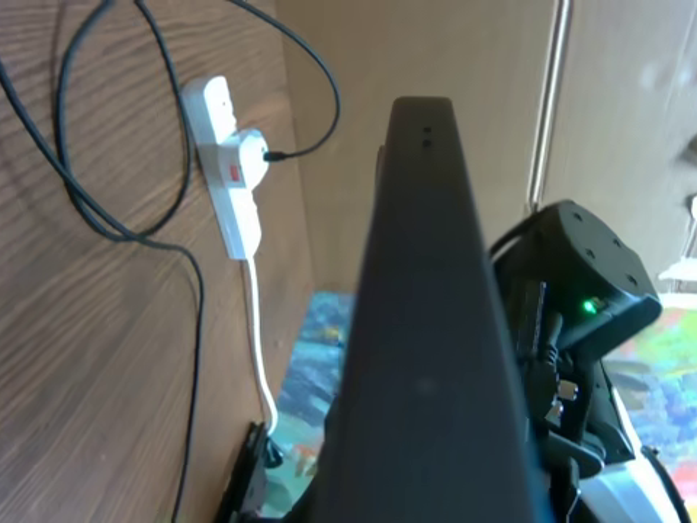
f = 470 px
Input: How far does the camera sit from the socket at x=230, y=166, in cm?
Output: 48.0 cm.
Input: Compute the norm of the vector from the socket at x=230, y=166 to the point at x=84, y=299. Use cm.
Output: 19.9 cm.
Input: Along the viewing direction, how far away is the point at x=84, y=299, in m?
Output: 0.336 m.
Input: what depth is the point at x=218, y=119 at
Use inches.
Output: 19.0 in.
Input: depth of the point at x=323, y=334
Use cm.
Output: 109.7 cm.
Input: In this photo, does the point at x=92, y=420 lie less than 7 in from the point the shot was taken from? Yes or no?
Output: No.
